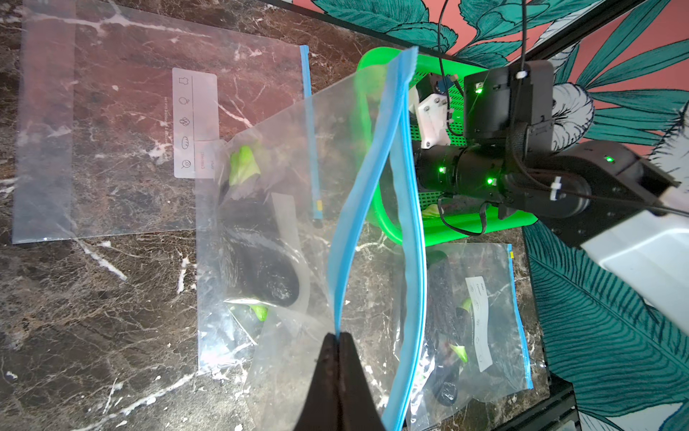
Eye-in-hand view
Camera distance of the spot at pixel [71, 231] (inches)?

Roughly 10.1 inches.

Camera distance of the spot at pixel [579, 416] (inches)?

Roughly 21.6 inches.

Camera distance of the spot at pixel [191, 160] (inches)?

Roughly 12.3 inches.

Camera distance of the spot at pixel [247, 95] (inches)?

Roughly 13.9 inches.

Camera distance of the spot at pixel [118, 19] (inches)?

Roughly 11.9 inches.

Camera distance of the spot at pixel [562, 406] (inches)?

Roughly 21.0 inches.

